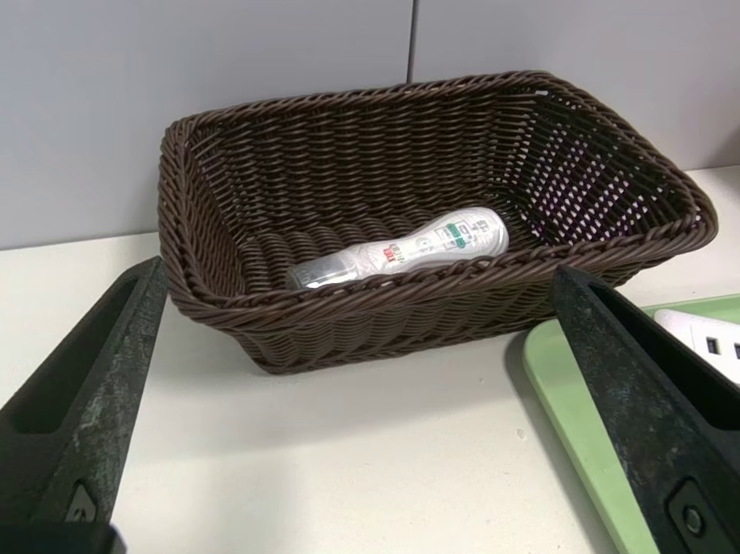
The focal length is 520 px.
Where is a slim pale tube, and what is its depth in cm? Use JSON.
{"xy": [402, 253], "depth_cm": 33.1}
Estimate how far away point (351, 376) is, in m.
0.329
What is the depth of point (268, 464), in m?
0.290
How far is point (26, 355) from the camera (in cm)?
35.5
